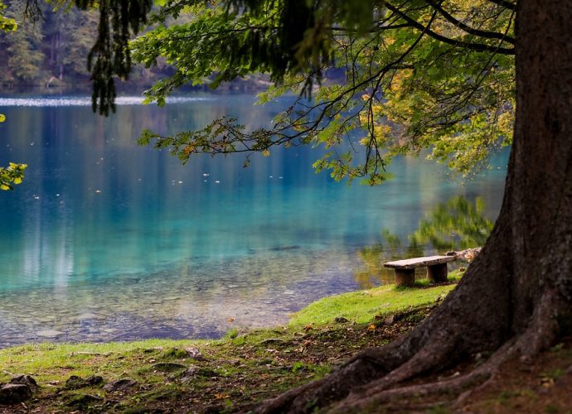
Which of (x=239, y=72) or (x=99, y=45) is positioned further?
(x=239, y=72)

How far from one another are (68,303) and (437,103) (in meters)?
10.6

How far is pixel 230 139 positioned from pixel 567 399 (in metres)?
6.50

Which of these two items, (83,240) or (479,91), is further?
(83,240)

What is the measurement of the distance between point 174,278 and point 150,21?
12783 mm

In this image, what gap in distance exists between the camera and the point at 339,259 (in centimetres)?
2323

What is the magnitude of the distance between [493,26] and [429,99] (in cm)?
237

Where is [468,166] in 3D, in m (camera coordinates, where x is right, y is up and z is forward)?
(4.89, 1.08, 20.59)

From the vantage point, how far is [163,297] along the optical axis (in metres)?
18.9

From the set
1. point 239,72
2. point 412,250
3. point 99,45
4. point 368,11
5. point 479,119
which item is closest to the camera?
point 368,11

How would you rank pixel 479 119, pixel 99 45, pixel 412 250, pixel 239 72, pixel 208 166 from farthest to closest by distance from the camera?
pixel 208 166
pixel 412 250
pixel 479 119
pixel 239 72
pixel 99 45

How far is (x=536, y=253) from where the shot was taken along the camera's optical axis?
17.4ft

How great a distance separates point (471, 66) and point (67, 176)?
35.3 meters

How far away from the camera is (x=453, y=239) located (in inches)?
1017

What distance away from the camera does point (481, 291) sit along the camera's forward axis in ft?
18.5

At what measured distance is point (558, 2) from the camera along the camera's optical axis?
5.33 m

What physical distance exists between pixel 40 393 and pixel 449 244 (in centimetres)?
1846

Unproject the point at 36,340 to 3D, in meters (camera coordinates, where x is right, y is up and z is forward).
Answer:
(-4.96, -2.66, 15.27)

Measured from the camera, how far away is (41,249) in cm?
2567

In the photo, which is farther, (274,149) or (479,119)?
(274,149)

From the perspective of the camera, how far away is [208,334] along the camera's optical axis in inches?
615

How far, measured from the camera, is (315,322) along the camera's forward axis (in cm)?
1361

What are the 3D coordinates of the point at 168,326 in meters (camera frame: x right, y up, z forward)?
(-2.48, -2.54, 16.28)
